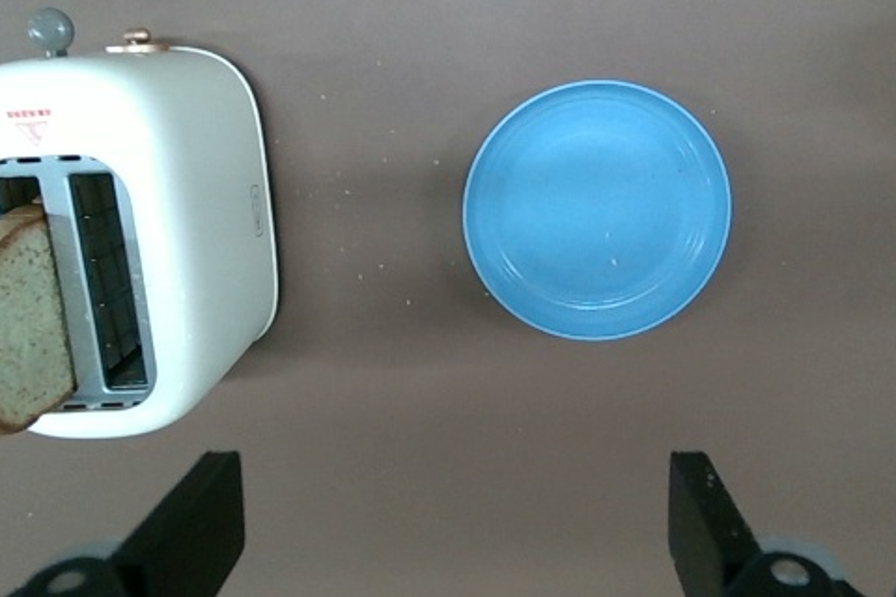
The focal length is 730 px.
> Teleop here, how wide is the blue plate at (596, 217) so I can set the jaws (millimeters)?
199
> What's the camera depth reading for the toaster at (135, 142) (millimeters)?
389
